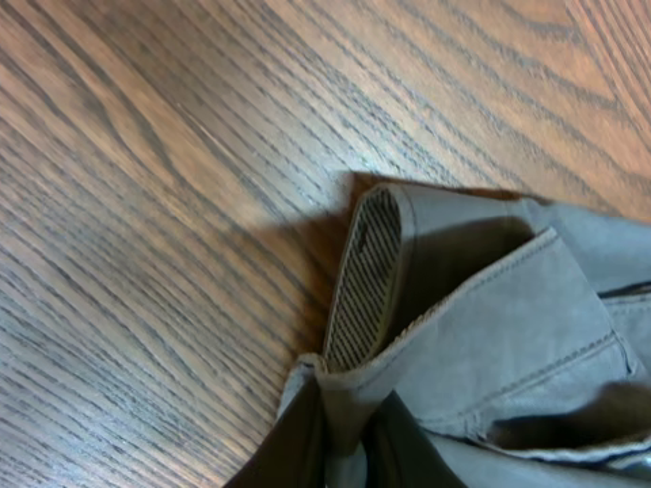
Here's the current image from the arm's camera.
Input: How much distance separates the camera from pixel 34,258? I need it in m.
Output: It's roughly 0.128 m from the lens.
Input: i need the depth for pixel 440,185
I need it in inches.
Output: Approximately 6.0 in.
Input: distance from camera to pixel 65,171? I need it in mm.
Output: Around 125 mm.
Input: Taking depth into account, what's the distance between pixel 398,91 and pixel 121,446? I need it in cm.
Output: Roughly 14.5 cm.
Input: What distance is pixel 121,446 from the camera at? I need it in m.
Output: Depth: 0.143 m.
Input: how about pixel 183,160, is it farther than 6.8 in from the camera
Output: nope
